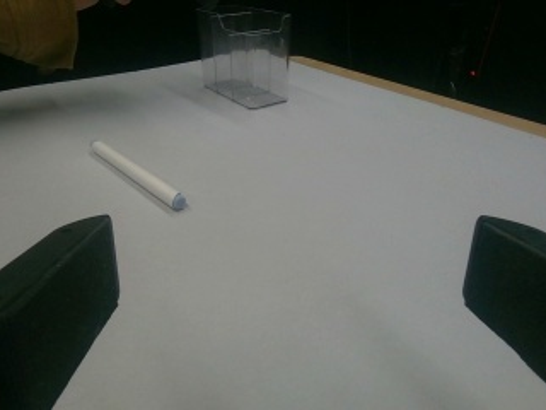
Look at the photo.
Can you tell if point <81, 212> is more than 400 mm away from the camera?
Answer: No
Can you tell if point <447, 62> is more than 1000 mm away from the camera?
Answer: Yes
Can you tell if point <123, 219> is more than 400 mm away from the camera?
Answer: No
